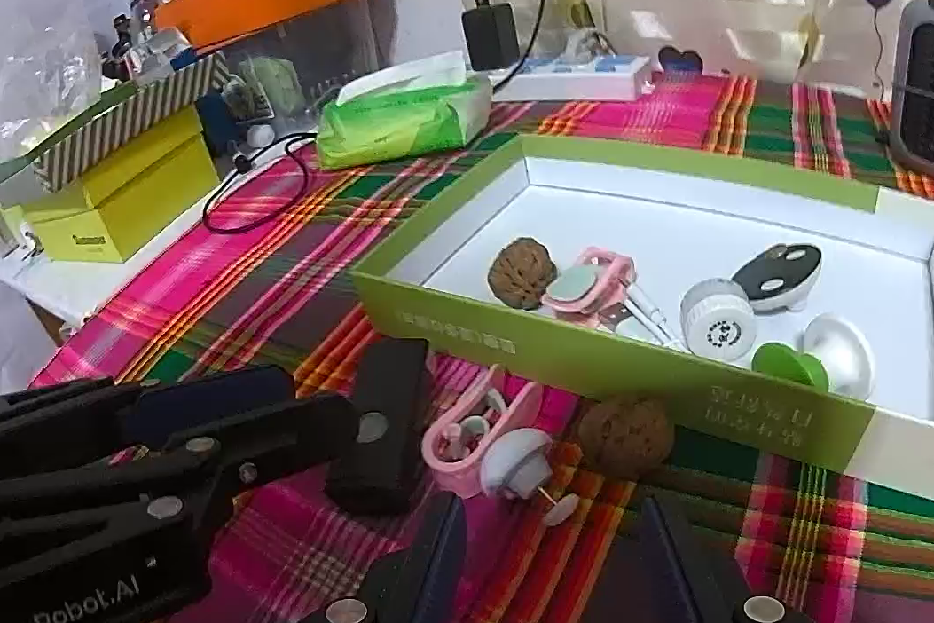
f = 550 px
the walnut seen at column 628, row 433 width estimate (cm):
2.8
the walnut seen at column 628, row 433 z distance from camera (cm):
16.0
